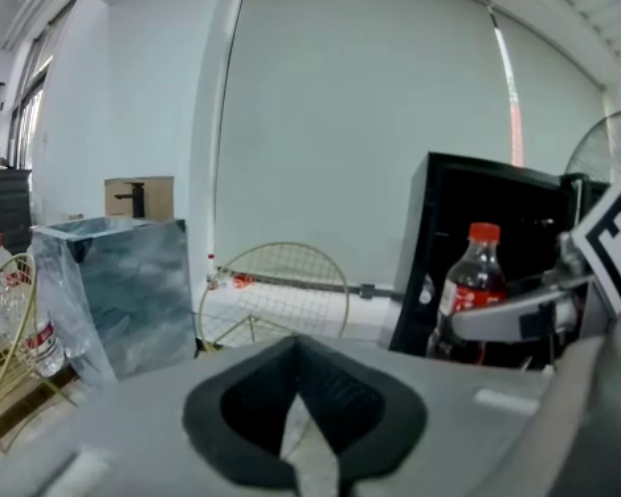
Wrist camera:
Query: What depth does the camera see point 461,321 at, in inches? Digits only.
Result: 6.1
Query: Estimate the camera's range to point 167,219. Answer in inches. Digits only.
Result: 30.2
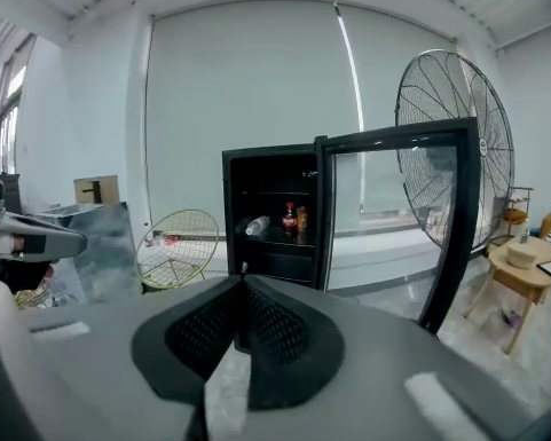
Query: What depth does the camera see point 191,239 at, in inches? Digits only.
Result: 50.2
Query: Estimate the camera's range to point 211,156. Answer in inches. Digits only.
Result: 43.6
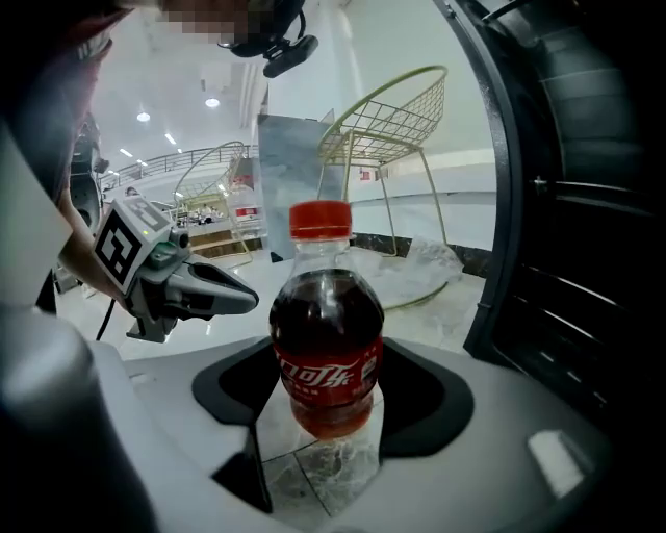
Query: What depth does the camera see point 412,219 at, in inches? Digits only.
Result: 24.2
Query: Estimate the camera's range to point 296,137. Answer in inches. Digits only.
Result: 26.7
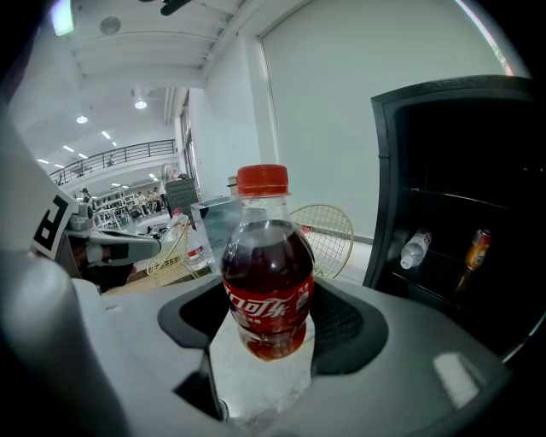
Query: What depth does the camera see point 200,138 at, in inches? Digits only.
Result: 69.3
Query: Estimate the camera's range to point 275,136. Answer in inches. Digits only.
Result: 40.3
